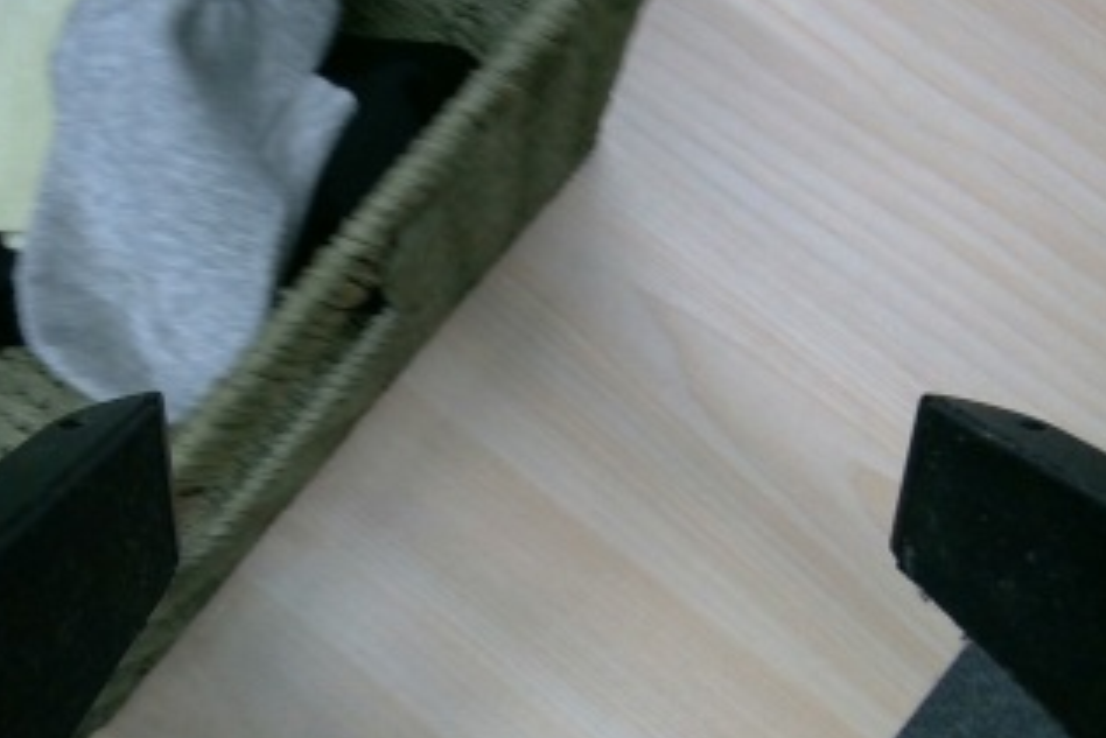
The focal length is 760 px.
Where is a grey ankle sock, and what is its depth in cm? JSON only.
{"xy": [204, 117], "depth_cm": 19.2}
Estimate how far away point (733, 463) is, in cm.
24.1
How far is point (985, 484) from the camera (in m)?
0.08
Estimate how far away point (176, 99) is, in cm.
19.4
